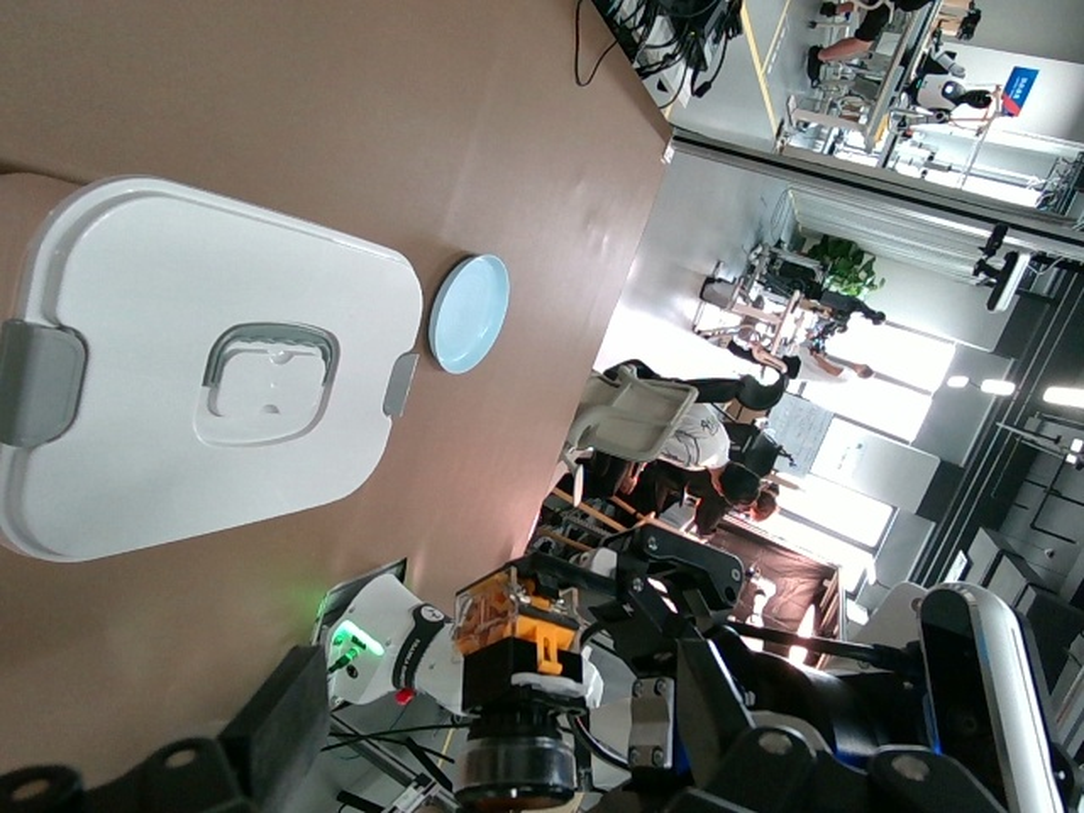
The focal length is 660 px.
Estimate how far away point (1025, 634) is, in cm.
21.5
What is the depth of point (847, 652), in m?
0.24
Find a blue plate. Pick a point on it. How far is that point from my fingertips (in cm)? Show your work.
Where the fingertips would meet: pixel (506, 661), depth ~ 16.4 cm
Blue plate: pixel (471, 300), depth ~ 98.3 cm
Ahead = object depth - fingertip depth = 98.3 - 16.4 = 81.9 cm
Right of the fingertips ~ -10.3 cm
Down from the fingertips ~ -23.1 cm
Total distance = sqrt(ahead**2 + right**2 + down**2) = sqrt(81.9**2 + (-10.3)**2 + (-23.1)**2) = 85.7 cm
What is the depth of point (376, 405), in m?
0.61
